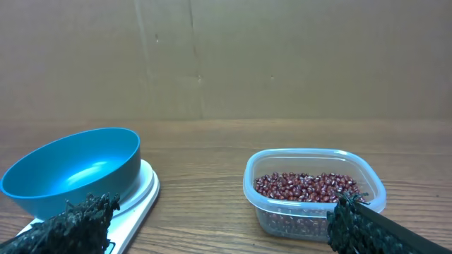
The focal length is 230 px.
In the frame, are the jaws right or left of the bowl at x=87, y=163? right
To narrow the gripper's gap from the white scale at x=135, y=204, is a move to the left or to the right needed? left
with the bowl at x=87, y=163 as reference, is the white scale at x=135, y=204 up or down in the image down
